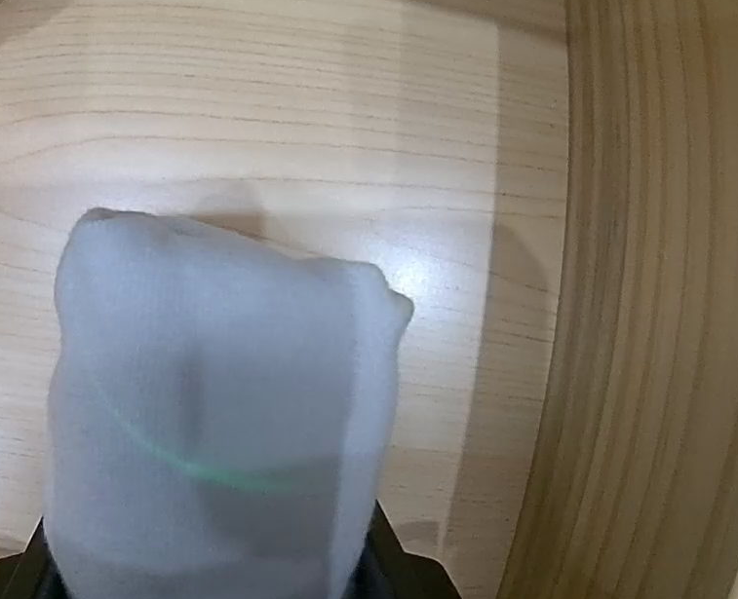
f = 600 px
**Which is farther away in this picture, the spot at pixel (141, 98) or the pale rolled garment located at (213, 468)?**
Farther: the spot at pixel (141, 98)

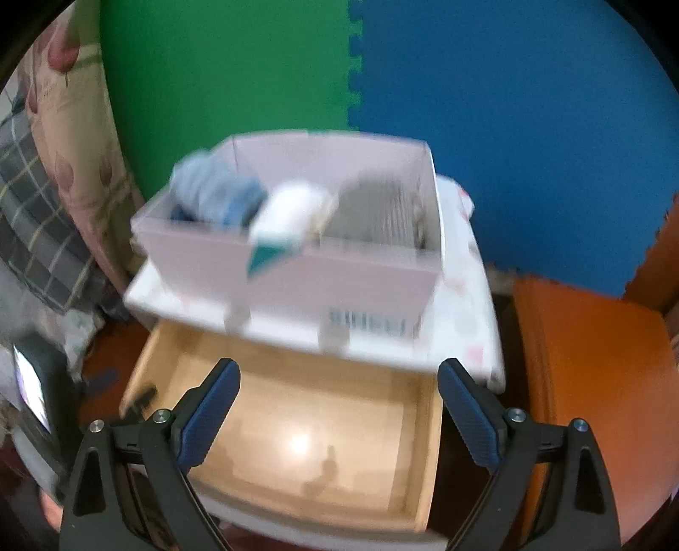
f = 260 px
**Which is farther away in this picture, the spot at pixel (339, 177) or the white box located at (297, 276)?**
Farther: the spot at pixel (339, 177)

